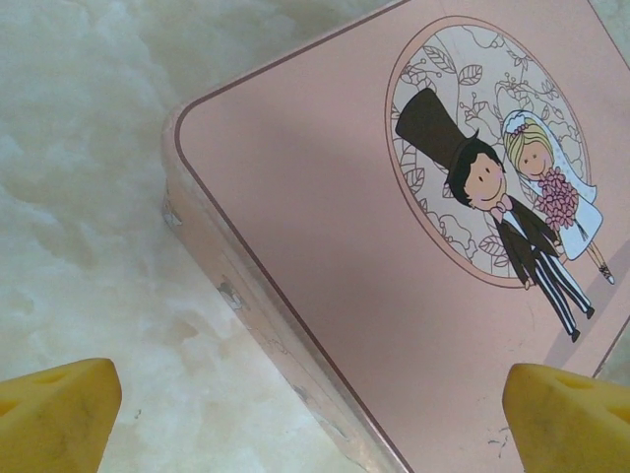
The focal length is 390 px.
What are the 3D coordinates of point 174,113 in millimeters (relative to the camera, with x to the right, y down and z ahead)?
(-39, -37, 114)

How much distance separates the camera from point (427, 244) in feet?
0.461

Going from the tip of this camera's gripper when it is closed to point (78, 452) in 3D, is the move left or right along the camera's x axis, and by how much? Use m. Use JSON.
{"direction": "left", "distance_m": 0.049}

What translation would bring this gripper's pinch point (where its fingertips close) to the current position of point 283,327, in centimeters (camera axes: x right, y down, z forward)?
(-0.9, -0.6, 3.0)

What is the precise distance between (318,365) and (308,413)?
9.6 cm

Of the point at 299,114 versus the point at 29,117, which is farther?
the point at 29,117

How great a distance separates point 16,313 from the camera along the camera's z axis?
0.160 meters

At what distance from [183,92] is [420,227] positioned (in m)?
0.144

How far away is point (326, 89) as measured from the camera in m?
0.135

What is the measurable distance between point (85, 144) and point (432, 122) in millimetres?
157

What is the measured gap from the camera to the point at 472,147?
6.20 inches

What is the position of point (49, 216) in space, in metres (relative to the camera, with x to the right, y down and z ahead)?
(-0.115, -0.010, 0.170)

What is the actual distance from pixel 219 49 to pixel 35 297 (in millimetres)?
155

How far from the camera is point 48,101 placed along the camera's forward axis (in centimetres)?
17.8

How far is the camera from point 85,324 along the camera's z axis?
0.168 m

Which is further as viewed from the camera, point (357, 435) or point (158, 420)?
point (158, 420)

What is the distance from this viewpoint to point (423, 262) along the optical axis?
13.9 centimetres

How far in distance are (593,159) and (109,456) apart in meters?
0.261

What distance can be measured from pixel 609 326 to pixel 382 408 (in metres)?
0.122

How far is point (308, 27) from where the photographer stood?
241 mm

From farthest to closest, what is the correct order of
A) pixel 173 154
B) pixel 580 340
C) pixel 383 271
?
pixel 580 340
pixel 383 271
pixel 173 154

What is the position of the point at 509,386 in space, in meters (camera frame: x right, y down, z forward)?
(0.049, 0.036, 0.094)

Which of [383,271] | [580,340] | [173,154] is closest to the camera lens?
[173,154]

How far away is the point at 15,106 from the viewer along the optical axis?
0.566ft

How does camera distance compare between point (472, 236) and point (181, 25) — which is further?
point (181, 25)

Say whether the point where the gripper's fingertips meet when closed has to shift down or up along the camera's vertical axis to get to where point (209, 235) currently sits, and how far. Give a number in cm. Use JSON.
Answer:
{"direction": "up", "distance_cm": 3.6}

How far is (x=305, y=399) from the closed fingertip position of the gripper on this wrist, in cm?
10.1
